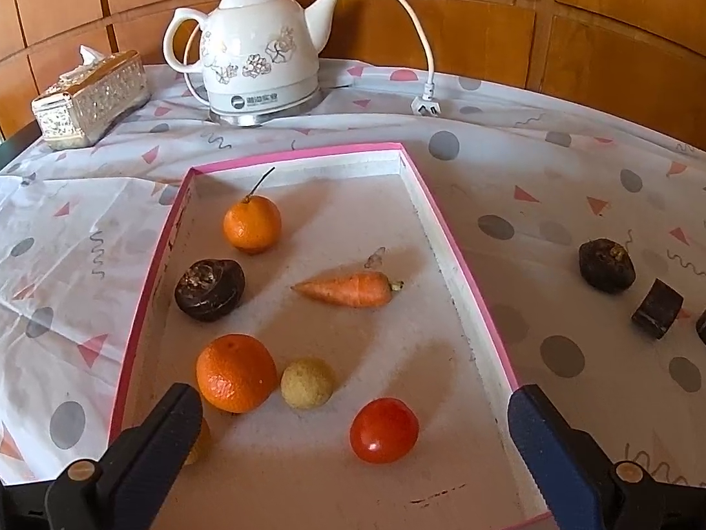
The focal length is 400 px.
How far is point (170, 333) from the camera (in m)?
0.23
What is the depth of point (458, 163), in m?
0.36
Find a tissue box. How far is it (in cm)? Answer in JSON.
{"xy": [86, 101], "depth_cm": 43.2}
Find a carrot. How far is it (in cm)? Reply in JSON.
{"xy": [365, 287], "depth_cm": 22.4}
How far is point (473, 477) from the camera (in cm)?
16.2
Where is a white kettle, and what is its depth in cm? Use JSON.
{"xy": [261, 46], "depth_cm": 38.3}
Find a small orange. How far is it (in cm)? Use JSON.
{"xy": [236, 375], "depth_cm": 16.9}
